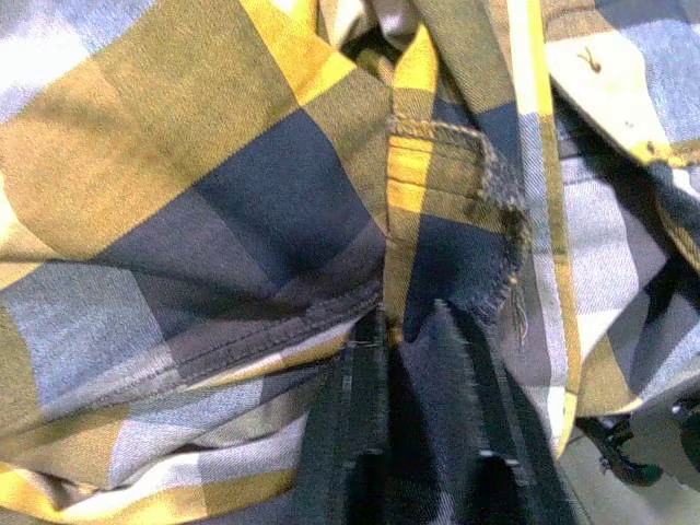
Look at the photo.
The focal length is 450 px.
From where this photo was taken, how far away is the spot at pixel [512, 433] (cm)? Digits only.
6.8
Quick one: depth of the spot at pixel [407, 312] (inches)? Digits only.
4.1
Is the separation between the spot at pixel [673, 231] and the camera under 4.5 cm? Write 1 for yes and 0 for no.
0
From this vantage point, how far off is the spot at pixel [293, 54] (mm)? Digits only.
85
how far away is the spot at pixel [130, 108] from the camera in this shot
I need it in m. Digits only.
0.081
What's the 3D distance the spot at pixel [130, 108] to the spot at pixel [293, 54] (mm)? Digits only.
32
